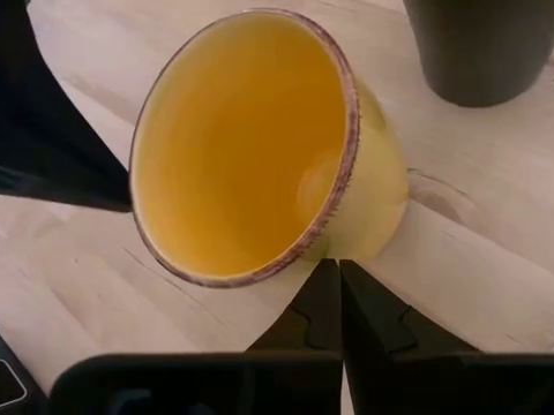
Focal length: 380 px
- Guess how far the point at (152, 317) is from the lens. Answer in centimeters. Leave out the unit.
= 24.5
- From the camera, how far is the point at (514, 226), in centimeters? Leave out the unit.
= 16.5
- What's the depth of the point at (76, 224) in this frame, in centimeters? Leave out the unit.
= 29.4
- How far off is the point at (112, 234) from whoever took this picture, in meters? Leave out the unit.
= 0.275
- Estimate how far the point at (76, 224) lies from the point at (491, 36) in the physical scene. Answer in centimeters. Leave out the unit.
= 29.0
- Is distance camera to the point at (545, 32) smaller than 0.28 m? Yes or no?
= yes
